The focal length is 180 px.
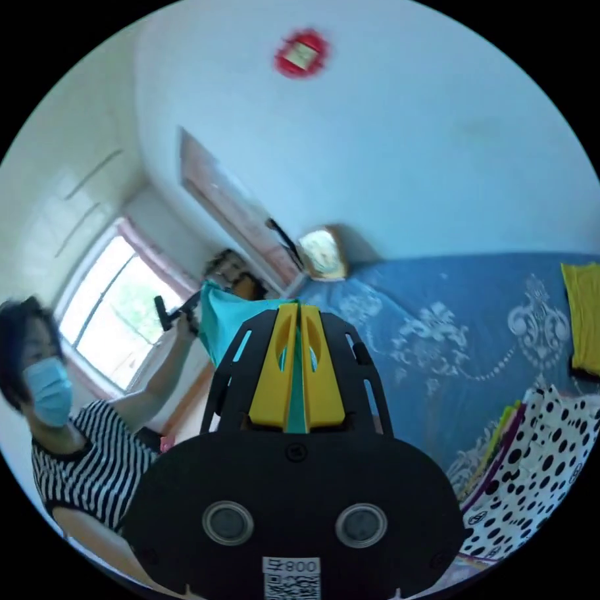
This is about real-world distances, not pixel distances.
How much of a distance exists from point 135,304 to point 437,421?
409.8 centimetres

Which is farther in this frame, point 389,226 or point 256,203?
point 256,203

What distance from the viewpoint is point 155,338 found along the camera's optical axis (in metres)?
2.812

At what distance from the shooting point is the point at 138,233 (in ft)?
7.653

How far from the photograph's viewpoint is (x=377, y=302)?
834 millimetres

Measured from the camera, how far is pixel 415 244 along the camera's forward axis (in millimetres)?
809

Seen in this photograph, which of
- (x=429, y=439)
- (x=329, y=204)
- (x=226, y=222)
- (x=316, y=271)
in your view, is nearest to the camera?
(x=429, y=439)

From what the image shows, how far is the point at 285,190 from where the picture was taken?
1.084 m

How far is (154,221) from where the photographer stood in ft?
8.236

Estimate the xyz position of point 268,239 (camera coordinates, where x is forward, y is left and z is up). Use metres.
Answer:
(1.960, 0.343, 0.669)

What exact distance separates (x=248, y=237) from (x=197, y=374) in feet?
8.847

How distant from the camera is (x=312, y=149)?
730 mm

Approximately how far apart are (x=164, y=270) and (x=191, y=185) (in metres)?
1.596

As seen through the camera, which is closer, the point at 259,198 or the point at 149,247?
the point at 259,198

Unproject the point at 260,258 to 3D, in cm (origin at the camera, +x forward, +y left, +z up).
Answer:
(245.9, 54.5, 57.0)

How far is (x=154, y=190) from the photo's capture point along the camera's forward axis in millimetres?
2421

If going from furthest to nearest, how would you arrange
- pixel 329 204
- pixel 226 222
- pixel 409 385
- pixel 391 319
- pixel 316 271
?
1. pixel 226 222
2. pixel 316 271
3. pixel 329 204
4. pixel 391 319
5. pixel 409 385

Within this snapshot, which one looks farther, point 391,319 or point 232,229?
point 232,229

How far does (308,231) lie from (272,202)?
0.355m

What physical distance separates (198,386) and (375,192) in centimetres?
393.0

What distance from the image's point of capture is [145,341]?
2.705 m

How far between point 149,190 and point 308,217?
3.448 m

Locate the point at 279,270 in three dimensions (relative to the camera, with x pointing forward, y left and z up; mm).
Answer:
(2425, 276, 402)
